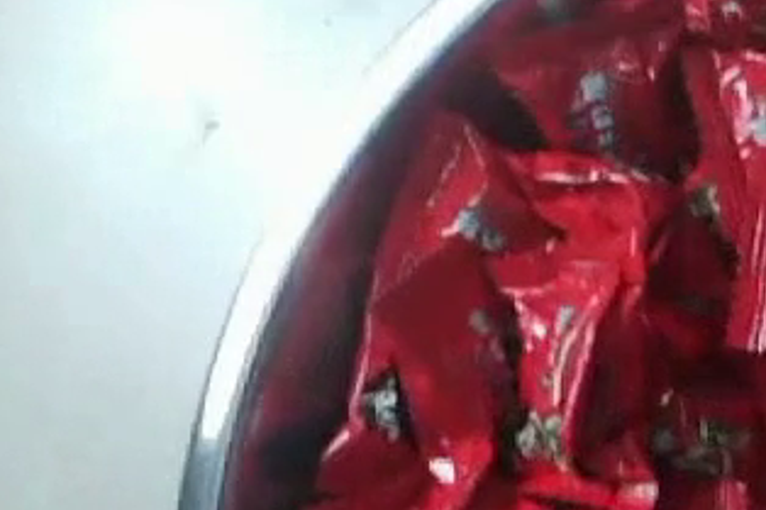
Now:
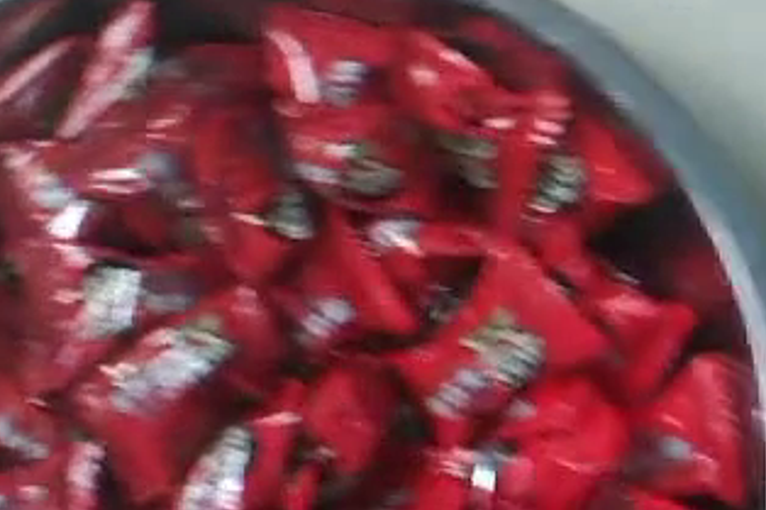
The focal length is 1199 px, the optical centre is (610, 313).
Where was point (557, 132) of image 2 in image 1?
out of view
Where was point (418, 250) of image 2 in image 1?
out of view
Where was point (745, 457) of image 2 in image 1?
out of view
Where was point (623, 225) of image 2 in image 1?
out of view
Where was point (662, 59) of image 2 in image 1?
out of view
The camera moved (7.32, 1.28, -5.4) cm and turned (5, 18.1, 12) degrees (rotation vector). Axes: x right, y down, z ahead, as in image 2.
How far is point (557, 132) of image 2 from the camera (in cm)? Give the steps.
Same point in image 1: out of view, so can't triangulate
Depth by eye ≈ 23.5 cm
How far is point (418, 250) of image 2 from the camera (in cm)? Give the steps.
Same point in image 1: out of view, so can't triangulate
Depth by eye ≈ 24.2 cm
